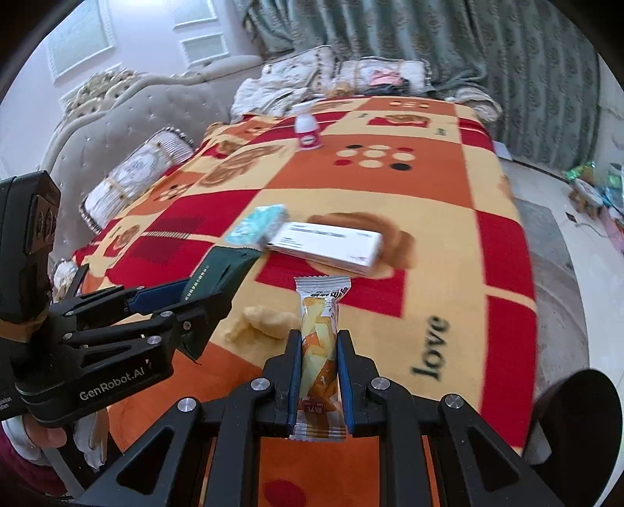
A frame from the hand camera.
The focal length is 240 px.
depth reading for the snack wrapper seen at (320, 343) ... 4.2 inches
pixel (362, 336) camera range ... 7.5 inches
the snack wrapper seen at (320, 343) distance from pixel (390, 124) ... 23.5 inches
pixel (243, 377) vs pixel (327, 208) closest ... pixel (243, 377)
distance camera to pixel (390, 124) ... 19.5 inches
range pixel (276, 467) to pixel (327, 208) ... 11.5 inches
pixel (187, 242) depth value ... 13.4 inches
